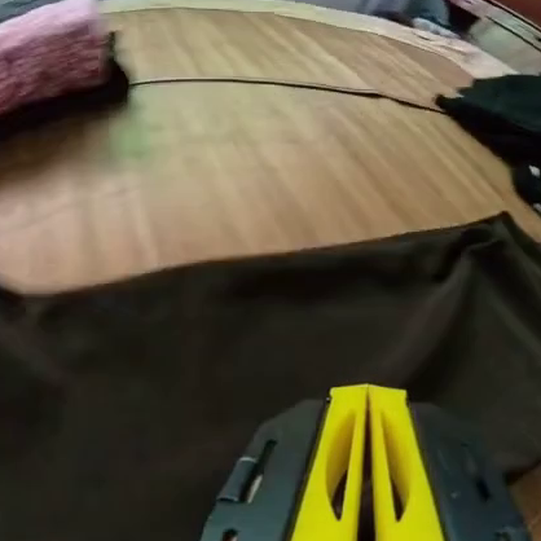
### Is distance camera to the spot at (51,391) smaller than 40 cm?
yes

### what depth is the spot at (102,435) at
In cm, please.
Looks like 19.2 cm.

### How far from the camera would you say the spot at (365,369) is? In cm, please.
I'd estimate 24.6 cm.

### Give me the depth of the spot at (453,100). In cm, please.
I'd say 72.3 cm.

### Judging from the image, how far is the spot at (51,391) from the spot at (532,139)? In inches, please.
They're about 33.8 in apart.

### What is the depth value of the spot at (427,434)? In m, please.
About 0.084 m from the camera.

